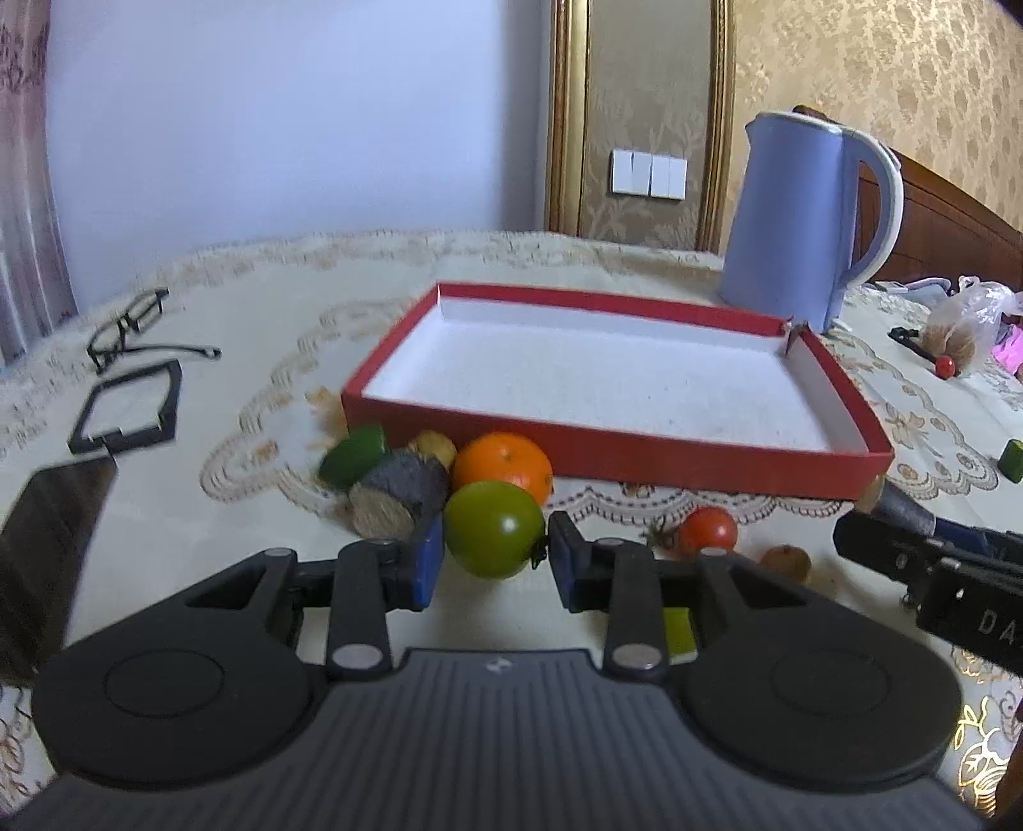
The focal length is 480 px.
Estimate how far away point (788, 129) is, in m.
0.357
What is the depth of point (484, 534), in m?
0.139
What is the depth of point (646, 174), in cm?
87.4
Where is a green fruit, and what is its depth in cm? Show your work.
Location: (491, 520)
Edge pixels: (446, 506), (533, 549)
Apparent size = √((533 − 446)² + (549 − 506)²) = 97 px
Real size ≈ 3.1 cm
Distance = focal length × real size / apparent size = 480 × 3.1 / 97 = 15.3 cm
